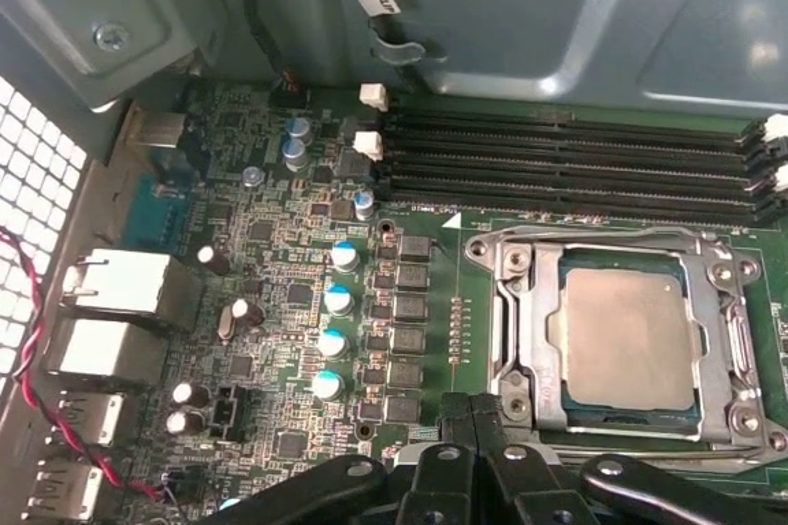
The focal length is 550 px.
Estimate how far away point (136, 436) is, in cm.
15.6
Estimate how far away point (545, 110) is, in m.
0.21
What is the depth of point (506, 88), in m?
0.21
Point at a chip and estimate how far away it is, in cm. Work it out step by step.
Position in the image: (400, 409)
Opposite edges: (385, 409), (419, 409)
Size in the image = 419 - 385 = 34 px
True size ≈ 1.0 cm
Distance from the camera = focal length * true size / size in the image = 550 * 1.0 / 34 = 16.2 cm
